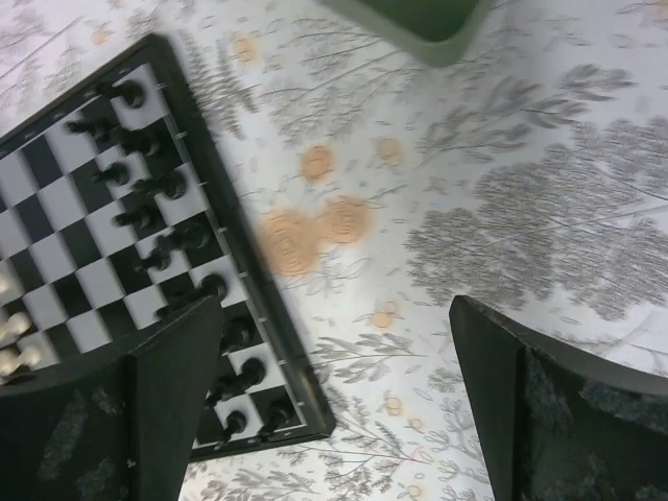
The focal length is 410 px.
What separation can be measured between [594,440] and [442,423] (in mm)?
220

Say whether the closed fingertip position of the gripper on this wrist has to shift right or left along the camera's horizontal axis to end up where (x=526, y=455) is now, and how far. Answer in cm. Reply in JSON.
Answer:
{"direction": "right", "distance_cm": 4.3}

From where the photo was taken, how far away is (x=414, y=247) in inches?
9.68

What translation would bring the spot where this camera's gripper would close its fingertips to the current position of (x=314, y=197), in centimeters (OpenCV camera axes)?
(-1.3, -5.5, 10.6)

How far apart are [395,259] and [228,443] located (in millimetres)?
186

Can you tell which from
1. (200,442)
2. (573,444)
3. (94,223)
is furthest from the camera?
(200,442)

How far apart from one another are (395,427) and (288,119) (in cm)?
21.4

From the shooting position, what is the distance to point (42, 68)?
0.288 m

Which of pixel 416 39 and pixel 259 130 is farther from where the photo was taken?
pixel 259 130

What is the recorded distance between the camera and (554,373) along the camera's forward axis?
0.259 feet

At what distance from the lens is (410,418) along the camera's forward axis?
0.273m

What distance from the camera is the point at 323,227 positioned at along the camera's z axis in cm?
25.9

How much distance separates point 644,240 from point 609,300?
0.119 feet

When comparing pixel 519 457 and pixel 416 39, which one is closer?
pixel 519 457

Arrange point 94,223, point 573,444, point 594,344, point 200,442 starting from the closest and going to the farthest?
point 573,444, point 594,344, point 94,223, point 200,442

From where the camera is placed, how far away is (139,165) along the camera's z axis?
26.5cm

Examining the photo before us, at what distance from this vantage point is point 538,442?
0.084 metres

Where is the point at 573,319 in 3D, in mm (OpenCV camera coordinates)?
(134, 37, 231)

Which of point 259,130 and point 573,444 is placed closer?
point 573,444

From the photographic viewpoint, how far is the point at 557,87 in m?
0.207

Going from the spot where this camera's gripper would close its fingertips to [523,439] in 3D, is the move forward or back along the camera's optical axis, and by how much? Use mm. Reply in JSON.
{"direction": "back", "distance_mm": 59}

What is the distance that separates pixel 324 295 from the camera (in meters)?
0.269

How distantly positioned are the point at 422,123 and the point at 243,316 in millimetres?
164

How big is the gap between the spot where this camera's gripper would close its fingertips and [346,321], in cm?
12.3

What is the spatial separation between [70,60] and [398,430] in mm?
342

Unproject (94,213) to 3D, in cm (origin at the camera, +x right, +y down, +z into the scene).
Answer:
(-17.1, -2.9, 28.4)

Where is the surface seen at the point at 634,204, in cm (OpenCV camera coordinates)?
(15.3, -2.6, 20.9)
